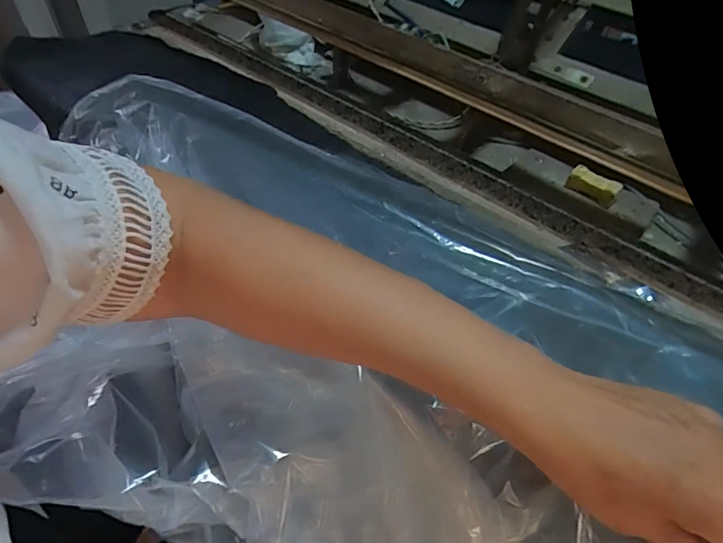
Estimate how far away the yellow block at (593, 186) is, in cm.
45.3
